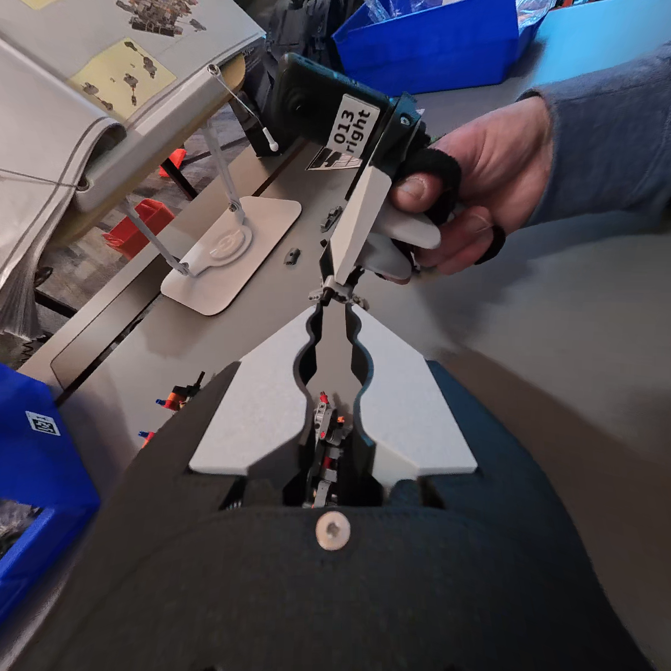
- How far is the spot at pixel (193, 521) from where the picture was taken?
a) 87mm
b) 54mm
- b) 54mm
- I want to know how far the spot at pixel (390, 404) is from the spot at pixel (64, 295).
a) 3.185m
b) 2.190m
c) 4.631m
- a) 3.185m
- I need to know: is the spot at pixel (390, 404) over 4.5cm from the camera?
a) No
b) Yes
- b) Yes
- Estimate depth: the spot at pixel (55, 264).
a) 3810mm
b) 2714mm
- b) 2714mm
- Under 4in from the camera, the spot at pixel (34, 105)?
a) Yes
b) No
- b) No
